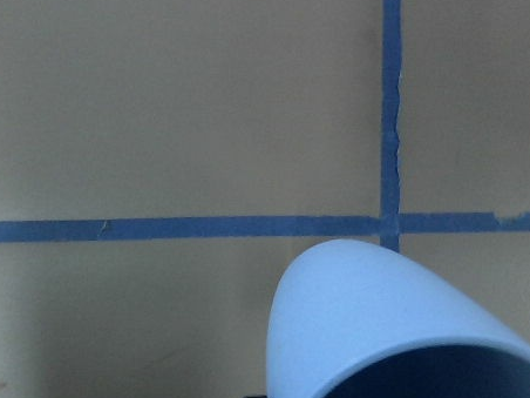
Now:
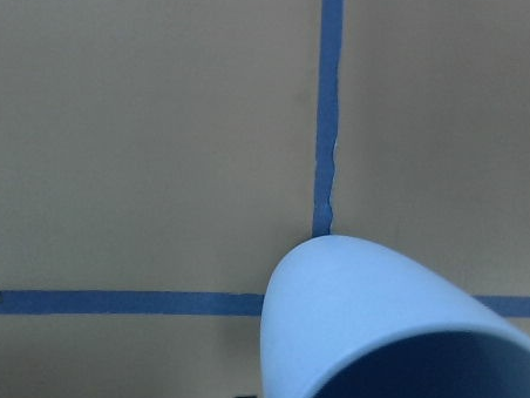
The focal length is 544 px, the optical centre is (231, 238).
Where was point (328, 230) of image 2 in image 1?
[396, 156]
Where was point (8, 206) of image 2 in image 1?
[112, 144]
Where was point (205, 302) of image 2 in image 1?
[288, 224]
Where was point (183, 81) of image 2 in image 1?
[261, 25]
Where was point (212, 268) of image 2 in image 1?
[293, 193]
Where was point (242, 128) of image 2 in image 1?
[315, 66]
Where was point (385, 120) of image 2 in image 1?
[444, 53]
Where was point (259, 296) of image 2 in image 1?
[336, 217]
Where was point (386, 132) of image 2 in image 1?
[446, 63]
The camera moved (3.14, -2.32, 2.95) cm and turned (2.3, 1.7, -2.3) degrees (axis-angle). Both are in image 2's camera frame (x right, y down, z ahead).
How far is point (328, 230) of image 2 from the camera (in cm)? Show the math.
Same point in image 1: (396, 156)
Lens distortion: small
Corrected for the turn = (396, 156) rotated by (-2.3, -1.7, 2.3) degrees = (380, 185)
Shift in x = 380 − 328 = 52 px
Pixels from centre = 380 − 231 = 149 px
Depth = (focal length × move right − pixels from centre × move ahead) ÷ shift = (544 × 3.14 − 149 × 2.95) ÷ 52 = (1708.16 − 439.55) ÷ 52 = 1268.61 ÷ 52 = 24.4 cm
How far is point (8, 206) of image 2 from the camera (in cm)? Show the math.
Same point in image 1: (112, 144)
Lens distortion: small
Corrected for the turn = (112, 144) rotated by (-2.3, -1.7, 2.3) degrees = (99, 161)
Shift in x = 99 − 8 = 91 px
Pixels from centre = 99 − 231 = -132 px
Depth = (focal length × move right − pixels from centre × move ahead) ÷ shift = (544 × 3.14 − (-132) × 2.95) ÷ 91 = (1708.16 − (-389.4)) ÷ 91 = 2097.56 ÷ 91 = 23.1 cm
